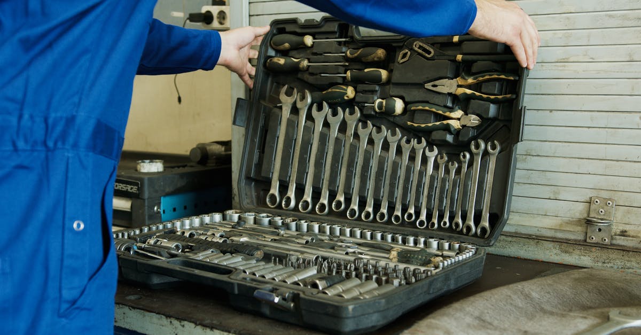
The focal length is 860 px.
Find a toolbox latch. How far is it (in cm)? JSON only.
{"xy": [276, 298], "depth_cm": 114.4}
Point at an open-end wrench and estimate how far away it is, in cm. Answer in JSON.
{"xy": [279, 145], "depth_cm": 164.7}
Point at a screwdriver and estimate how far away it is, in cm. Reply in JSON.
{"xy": [294, 64], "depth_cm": 163.9}
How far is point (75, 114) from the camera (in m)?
1.07
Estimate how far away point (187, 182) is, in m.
1.73
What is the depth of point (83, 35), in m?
1.08
